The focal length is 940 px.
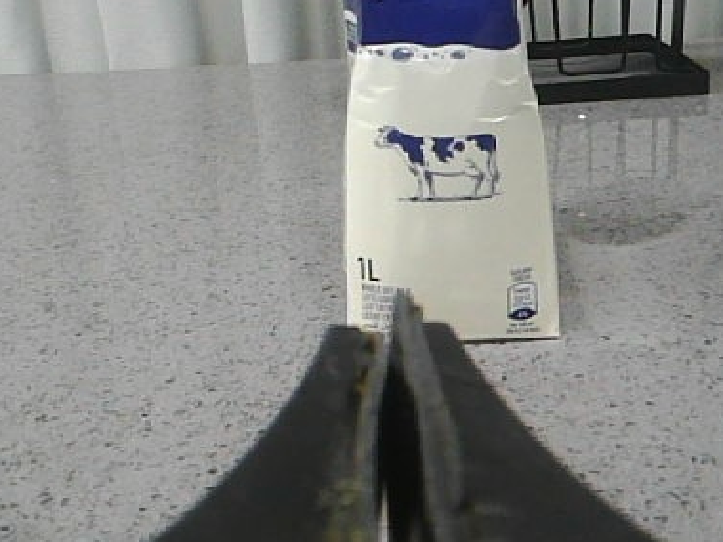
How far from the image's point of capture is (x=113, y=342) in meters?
0.358

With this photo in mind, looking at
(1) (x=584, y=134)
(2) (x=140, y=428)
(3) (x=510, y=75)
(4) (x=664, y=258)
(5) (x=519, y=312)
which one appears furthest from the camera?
(1) (x=584, y=134)

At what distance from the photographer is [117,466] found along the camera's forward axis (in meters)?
0.289

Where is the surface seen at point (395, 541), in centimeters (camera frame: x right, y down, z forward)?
(0.4, 3.2, 11.5)

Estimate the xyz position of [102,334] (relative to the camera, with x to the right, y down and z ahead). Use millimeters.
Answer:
(-98, 24, 363)

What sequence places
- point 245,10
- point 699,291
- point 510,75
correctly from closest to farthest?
1. point 510,75
2. point 699,291
3. point 245,10

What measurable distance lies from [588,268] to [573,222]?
0.049 m

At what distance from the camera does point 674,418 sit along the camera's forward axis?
0.291m

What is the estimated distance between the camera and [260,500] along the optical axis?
7.6 cm

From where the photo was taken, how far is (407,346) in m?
0.107

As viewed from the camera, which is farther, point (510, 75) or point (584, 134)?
point (584, 134)

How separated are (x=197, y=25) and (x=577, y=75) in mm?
326

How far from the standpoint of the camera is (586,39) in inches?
27.83

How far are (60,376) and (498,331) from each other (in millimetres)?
154

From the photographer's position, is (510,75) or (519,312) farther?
(519,312)

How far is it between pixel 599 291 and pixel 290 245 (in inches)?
5.51

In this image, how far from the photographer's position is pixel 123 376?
33.5 cm

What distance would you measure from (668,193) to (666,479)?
8.70 inches

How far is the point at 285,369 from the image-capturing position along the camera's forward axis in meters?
0.331

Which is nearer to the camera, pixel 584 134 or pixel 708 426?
pixel 708 426

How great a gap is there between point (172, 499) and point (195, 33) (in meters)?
0.579

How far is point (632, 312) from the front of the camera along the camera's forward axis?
0.351 m

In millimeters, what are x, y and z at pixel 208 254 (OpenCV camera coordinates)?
(-68, -7, 424)
